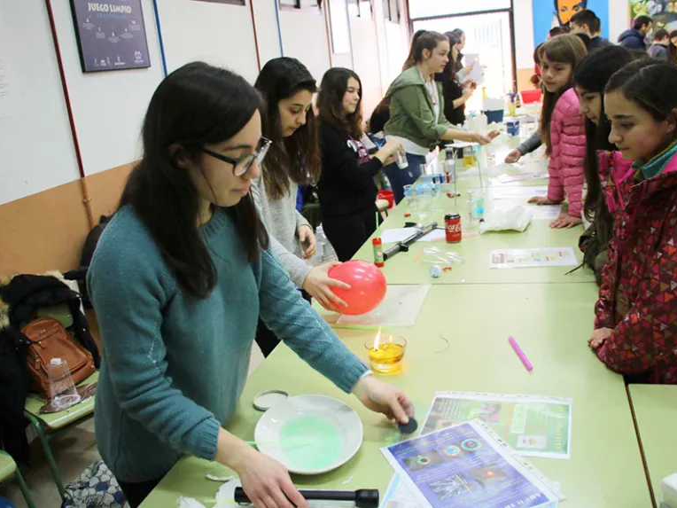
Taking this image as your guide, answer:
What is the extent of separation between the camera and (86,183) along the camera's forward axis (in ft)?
9.23

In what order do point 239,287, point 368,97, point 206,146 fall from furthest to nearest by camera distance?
point 368,97, point 239,287, point 206,146

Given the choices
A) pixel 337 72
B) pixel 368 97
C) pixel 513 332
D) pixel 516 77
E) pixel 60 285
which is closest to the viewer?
pixel 513 332

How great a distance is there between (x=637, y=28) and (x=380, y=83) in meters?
3.34

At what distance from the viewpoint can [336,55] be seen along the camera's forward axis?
6426 millimetres

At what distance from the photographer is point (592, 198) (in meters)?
2.13

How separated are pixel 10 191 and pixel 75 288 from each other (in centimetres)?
56

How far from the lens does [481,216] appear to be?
2.82 meters

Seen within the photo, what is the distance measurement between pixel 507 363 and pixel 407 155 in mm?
3104

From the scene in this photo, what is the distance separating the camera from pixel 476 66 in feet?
21.2

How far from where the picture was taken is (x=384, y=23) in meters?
8.73

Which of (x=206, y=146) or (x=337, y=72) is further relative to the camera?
(x=337, y=72)

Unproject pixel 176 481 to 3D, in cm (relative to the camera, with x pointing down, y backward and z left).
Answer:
(44, -114, 31)

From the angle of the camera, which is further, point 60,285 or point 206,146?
point 60,285

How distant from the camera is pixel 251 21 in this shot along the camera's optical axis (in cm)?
452

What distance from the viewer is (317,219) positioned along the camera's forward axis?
13.7 feet

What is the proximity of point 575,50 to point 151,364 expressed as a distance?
2.54 meters

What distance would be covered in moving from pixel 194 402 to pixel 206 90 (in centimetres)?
58

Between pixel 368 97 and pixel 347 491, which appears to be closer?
pixel 347 491

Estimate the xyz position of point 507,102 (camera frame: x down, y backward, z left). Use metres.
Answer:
(-1.76, -6.84, -1.96)

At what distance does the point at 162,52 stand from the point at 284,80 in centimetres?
165

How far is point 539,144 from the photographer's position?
12.8 feet

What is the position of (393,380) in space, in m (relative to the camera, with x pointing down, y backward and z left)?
(0.31, -1.45, -0.14)
